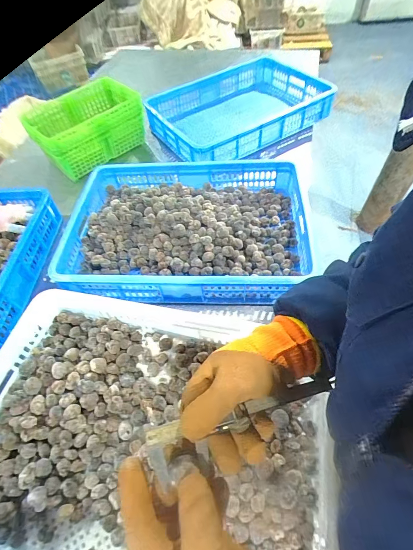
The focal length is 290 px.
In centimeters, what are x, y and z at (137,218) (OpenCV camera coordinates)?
(-17.0, -14.1, 72.7)

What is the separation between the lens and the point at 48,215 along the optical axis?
0.81m

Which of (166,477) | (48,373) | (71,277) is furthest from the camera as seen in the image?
(71,277)

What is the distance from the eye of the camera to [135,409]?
53.0cm

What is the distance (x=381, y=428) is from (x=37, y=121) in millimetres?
1183

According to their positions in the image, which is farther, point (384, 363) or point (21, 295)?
point (21, 295)

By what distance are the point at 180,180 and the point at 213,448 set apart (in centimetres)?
72.3

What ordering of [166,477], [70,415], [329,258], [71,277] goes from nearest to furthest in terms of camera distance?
[166,477], [70,415], [71,277], [329,258]

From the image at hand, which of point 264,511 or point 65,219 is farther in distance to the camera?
point 65,219

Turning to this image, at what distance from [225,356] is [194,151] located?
0.74 metres

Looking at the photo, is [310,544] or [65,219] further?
[65,219]

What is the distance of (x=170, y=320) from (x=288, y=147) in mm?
743

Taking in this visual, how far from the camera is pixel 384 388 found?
0.531 ft

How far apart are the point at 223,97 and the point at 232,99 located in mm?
39

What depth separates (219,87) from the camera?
1.14 metres

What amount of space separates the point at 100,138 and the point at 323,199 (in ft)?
4.58

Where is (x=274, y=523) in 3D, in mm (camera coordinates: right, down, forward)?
(99, 364, 429)

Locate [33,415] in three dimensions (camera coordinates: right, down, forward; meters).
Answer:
(-0.299, 0.244, 0.506)

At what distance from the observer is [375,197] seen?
5.186 feet

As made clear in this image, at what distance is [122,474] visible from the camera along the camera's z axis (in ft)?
0.85

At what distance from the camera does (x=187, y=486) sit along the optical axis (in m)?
0.25

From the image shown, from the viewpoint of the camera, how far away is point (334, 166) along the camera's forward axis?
2.18 metres

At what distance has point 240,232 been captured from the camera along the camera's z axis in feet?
2.32
